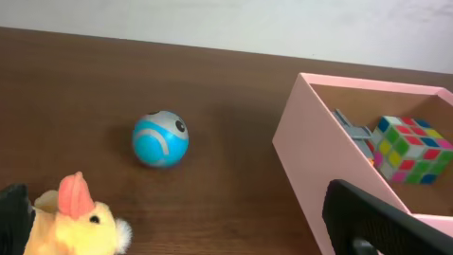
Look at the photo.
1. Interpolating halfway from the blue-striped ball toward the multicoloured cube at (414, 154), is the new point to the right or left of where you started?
right
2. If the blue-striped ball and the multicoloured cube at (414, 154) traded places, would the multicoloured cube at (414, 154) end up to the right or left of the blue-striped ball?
left
